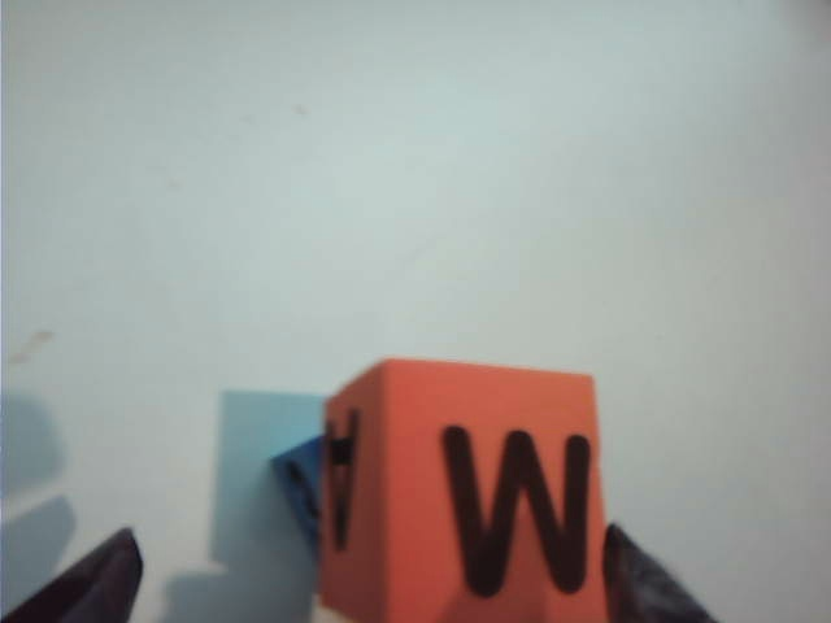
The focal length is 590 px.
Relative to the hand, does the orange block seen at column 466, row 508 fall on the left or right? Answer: right
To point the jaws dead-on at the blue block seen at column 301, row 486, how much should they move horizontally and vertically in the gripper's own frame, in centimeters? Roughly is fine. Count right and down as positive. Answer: -3, 5
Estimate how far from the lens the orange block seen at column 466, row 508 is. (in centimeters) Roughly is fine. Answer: 11
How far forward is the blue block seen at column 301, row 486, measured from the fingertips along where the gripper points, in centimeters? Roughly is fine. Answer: 6
